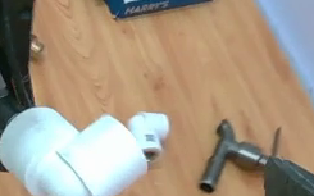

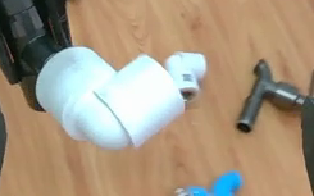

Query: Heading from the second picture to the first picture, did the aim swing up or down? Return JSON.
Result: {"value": "up"}
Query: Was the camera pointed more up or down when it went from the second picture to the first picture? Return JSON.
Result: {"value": "up"}
